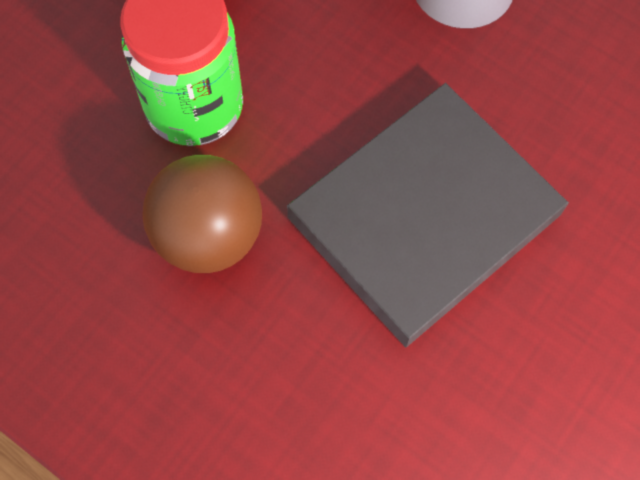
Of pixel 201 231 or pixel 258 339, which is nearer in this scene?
pixel 201 231

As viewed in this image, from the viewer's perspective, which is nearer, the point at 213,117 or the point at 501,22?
the point at 213,117

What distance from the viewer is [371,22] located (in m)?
0.613

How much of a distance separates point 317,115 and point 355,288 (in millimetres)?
119

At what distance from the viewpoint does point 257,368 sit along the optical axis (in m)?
0.530

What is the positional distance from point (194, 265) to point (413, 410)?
0.146m

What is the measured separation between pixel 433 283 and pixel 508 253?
0.047 m

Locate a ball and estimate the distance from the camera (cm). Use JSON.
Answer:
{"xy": [202, 213], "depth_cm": 49.4}

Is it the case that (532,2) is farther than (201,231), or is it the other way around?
(532,2)

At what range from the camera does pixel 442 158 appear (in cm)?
55.4

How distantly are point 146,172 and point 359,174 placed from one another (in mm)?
131

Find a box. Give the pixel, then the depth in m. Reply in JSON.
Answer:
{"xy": [425, 212], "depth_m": 0.542}

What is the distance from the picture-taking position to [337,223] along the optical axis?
0.539 meters

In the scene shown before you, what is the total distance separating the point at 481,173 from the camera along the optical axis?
21.70 inches

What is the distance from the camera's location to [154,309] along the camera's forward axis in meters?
0.541

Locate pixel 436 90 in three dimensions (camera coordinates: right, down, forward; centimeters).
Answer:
(7.1, -9.1, 57.1)

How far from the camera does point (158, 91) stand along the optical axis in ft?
1.689

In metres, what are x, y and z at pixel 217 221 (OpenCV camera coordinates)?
(-0.054, -0.010, 0.496)

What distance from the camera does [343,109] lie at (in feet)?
1.934
